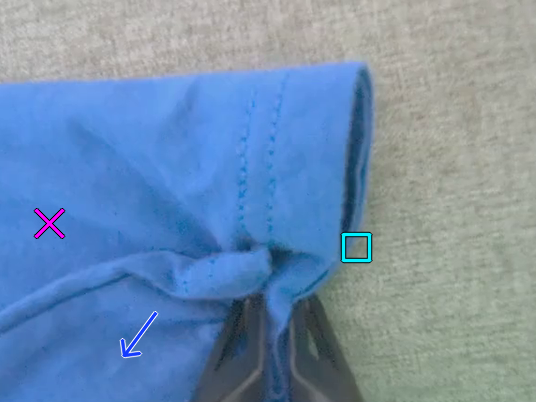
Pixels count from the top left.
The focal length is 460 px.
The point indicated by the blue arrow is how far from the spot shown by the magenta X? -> 1.3 inches
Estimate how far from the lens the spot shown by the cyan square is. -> 3.7 inches
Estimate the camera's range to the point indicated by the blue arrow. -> 3.7 inches
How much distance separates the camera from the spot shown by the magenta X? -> 4.0 inches
